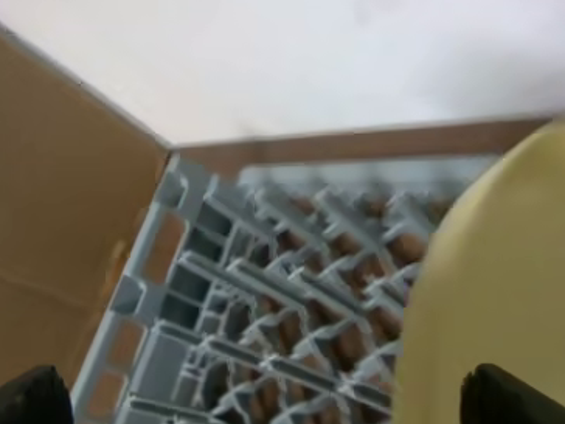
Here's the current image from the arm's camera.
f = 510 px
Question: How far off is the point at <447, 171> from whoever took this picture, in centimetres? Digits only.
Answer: 35.3

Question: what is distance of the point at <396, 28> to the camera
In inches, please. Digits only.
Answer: 12.6

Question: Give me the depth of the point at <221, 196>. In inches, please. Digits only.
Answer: 17.7

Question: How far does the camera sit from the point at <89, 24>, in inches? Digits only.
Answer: 17.2

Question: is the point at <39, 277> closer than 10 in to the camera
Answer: nope

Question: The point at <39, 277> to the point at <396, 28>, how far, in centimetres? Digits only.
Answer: 43.2

